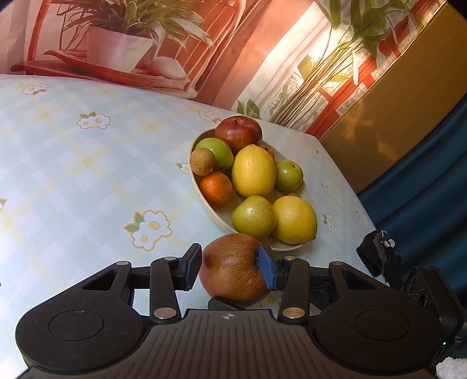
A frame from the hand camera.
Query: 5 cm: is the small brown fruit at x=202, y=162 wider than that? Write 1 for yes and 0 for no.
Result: 0
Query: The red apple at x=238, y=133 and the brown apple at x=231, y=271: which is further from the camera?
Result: It's the red apple.
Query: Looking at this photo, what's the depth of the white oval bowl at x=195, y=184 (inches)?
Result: The camera is 8.4 in from the white oval bowl at x=195, y=184.
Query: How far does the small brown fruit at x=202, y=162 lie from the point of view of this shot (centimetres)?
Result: Around 21.2 cm.
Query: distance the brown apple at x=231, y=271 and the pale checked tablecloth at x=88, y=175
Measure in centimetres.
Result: It comes to 16.5 cm.
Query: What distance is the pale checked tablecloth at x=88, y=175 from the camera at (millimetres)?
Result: I'd estimate 185 mm.
